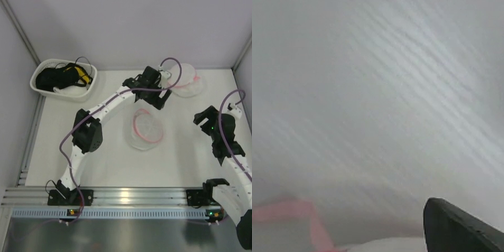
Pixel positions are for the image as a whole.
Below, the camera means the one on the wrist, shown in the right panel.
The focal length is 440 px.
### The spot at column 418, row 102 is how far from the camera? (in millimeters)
Estimated at 256mm.

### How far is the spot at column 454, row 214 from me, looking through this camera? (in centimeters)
The camera is 12.9cm from the spot at column 454, row 214.

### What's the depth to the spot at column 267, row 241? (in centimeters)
The spot at column 267, row 241 sits about 24.5cm away.

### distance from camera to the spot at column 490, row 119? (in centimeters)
It's roughly 26.8cm from the lens.

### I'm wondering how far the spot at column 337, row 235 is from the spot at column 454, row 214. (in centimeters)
I'd say 13.9cm.

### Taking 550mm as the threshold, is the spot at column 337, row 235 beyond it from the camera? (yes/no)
No

